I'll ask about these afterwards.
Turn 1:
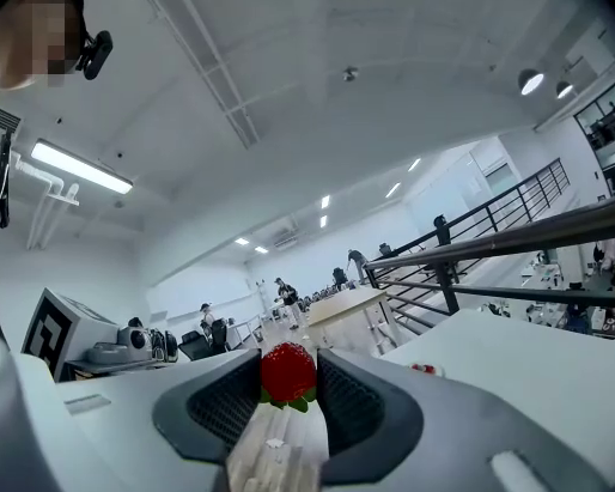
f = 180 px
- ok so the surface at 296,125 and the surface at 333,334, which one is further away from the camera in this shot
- the surface at 333,334
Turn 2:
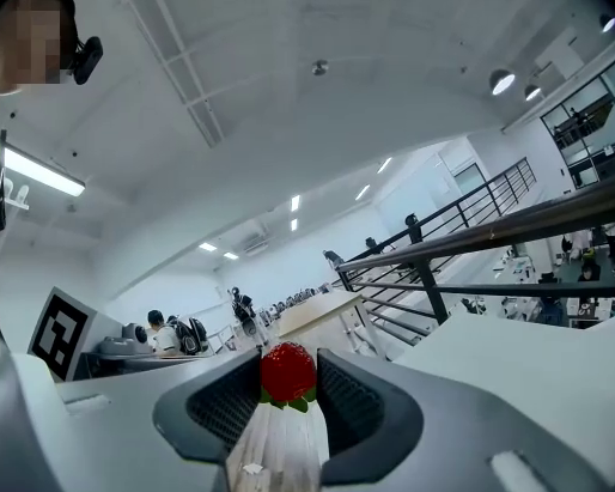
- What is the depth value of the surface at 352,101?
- ~8.8 feet
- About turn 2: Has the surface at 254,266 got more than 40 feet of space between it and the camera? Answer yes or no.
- no
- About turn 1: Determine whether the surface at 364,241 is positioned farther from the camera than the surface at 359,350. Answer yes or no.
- yes
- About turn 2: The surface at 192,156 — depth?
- ~7.4 feet
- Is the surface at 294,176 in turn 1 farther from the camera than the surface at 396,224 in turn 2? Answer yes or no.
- no
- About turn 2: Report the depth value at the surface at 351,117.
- ~8.7 feet
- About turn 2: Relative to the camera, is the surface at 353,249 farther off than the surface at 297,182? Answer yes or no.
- yes
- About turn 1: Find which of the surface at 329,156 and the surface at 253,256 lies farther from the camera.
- the surface at 253,256
